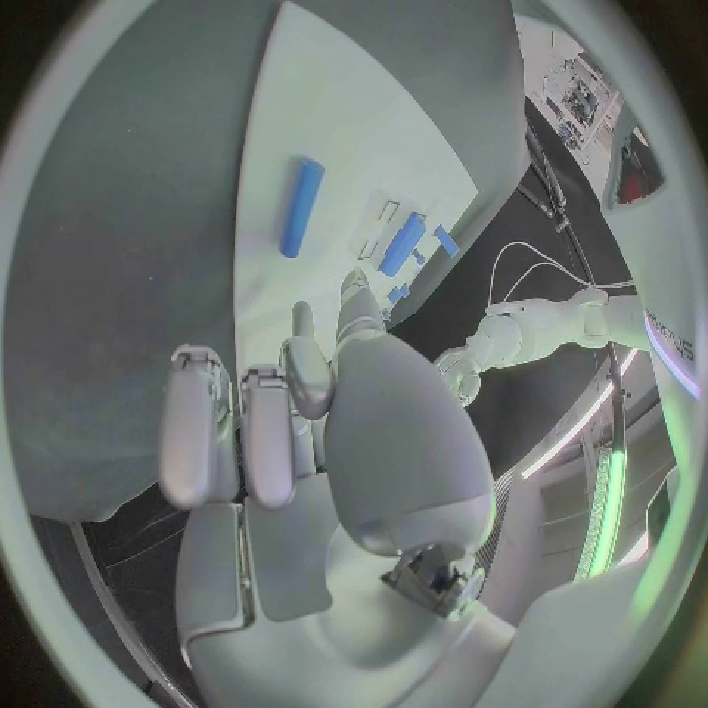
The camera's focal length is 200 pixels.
Tell me if the bar at pixel (x=303, y=204) is nearer to the camera than 200 millimeters.
A) Yes
B) No
A)

What's farther from the viewpoint: point (x=244, y=195) or point (x=419, y=149)?
A) point (x=419, y=149)
B) point (x=244, y=195)
A)

Point (x=505, y=357) vs point (x=278, y=325), which is nearer the lens?
A) point (x=278, y=325)
B) point (x=505, y=357)
A)

Okay, point (x=370, y=195) versus point (x=289, y=191): which one's closer to the camera?
A) point (x=289, y=191)
B) point (x=370, y=195)
A)

